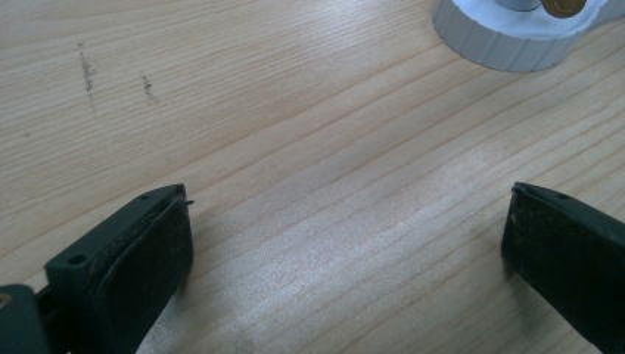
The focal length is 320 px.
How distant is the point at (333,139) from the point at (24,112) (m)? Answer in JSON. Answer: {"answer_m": 0.116}
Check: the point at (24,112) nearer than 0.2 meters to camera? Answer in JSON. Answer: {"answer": true}
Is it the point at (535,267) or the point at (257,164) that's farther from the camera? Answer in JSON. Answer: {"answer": "point at (257,164)"}
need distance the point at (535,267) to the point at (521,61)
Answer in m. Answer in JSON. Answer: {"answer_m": 0.086}
